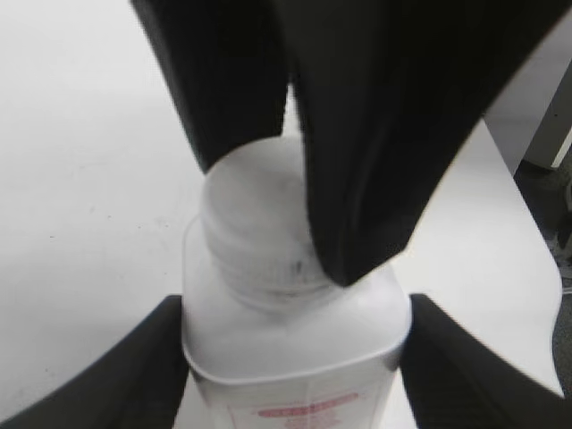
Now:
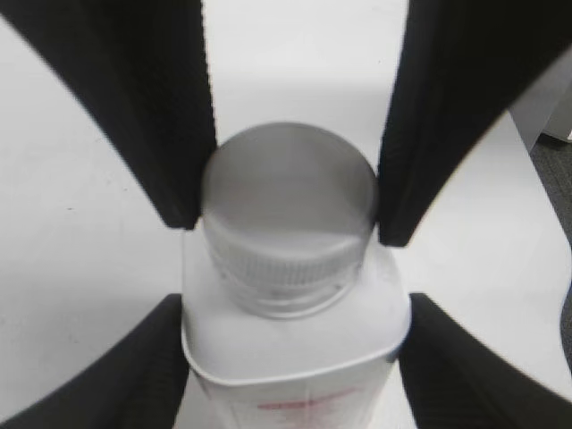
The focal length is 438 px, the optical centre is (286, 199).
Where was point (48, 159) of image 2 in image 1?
[31, 187]
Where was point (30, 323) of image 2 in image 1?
[8, 354]
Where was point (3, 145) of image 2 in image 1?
out of view
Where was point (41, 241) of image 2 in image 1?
[21, 270]
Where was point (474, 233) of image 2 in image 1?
[462, 254]
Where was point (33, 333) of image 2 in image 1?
[10, 365]
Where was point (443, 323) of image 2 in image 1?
on the gripper
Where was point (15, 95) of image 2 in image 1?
[0, 124]
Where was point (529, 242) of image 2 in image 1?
[517, 262]
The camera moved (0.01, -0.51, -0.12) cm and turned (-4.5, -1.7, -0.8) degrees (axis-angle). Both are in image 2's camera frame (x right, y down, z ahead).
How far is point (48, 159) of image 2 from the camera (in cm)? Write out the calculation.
Same point in image 1: (31, 187)
Lens distortion: small
With the camera's turn undone = (31, 187) rotated by (4.5, 1.7, 0.8) degrees = (47, 149)
Parallax in y = 149 - 159 = -10 px
Pixels from centre = 149 - 199 = -50 px
Depth = (focal length * move down - pixels from centre * move ahead) / parallax = (438 * (-0.51) - (-50) * (-0.12)) / (-10) = (-223.38 - 6) / (-10) = -229.38 / (-10) = 22.9 cm
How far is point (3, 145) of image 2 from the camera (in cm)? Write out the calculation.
Same point in image 1: out of view, so can't triangulate
Depth ≈ 24.5 cm
